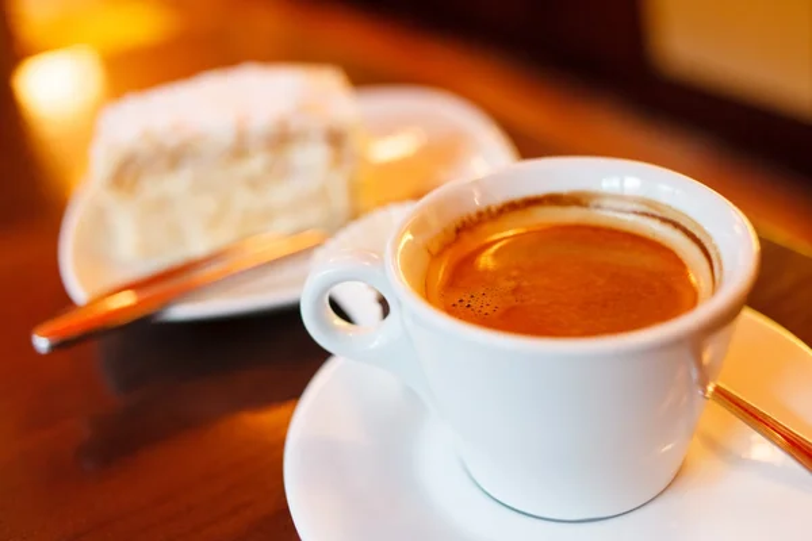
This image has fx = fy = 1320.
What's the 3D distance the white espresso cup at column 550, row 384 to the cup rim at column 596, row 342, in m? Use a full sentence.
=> The actual distance between the white espresso cup at column 550, row 384 and the cup rim at column 596, row 342 is close to 0.014 m.
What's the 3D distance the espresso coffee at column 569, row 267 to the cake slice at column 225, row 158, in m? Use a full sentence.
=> The actual distance between the espresso coffee at column 569, row 267 and the cake slice at column 225, row 158 is close to 0.161 m.
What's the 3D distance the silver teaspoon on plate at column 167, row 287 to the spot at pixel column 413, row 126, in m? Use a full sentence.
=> The actual distance between the silver teaspoon on plate at column 167, row 287 and the spot at pixel column 413, row 126 is close to 0.167 m.
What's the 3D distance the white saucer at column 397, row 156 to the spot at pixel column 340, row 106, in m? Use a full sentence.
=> The actual distance between the white saucer at column 397, row 156 and the spot at pixel column 340, row 106 is close to 0.055 m.
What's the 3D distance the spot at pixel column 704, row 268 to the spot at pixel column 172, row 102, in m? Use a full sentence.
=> The actual distance between the spot at pixel column 704, row 268 and the spot at pixel column 172, row 102 is close to 0.217 m.
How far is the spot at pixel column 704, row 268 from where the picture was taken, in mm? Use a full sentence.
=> The range from the camera to the spot at pixel column 704, row 268 is 308 mm.
